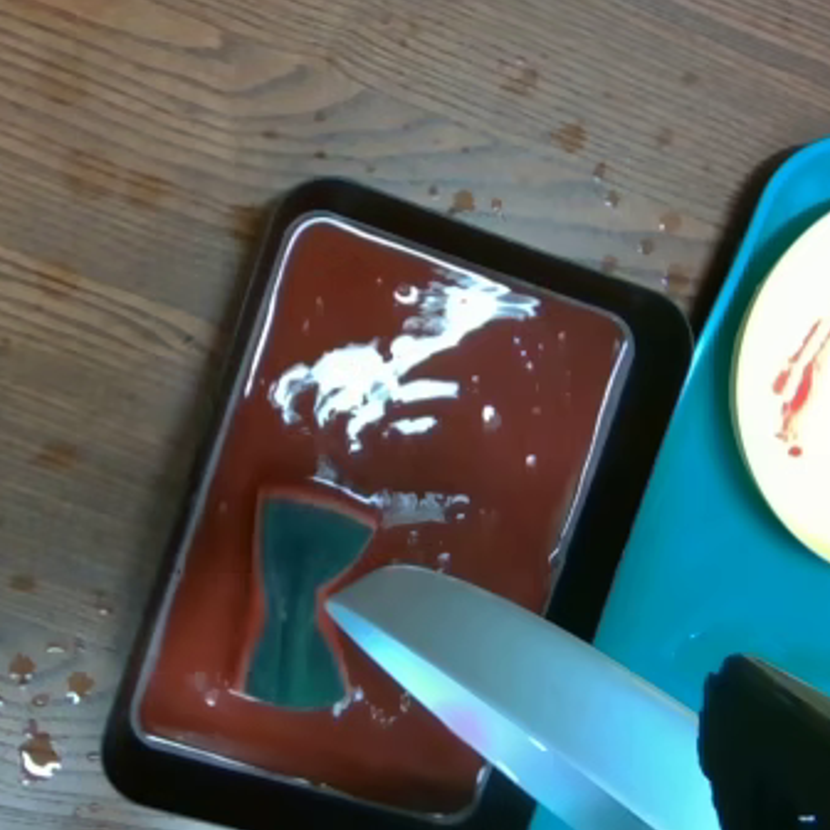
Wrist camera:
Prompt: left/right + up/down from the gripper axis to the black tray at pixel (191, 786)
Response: 0.056 meters to the left; 0.243 meters down

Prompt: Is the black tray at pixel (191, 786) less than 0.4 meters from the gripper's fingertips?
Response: Yes

